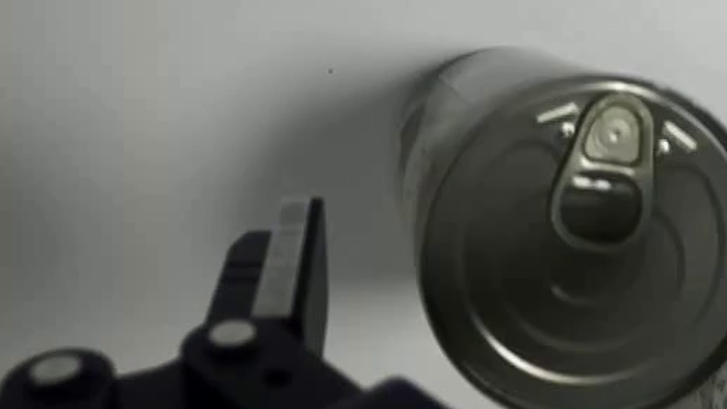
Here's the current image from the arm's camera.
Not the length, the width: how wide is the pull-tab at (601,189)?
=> Around 1.4 cm.
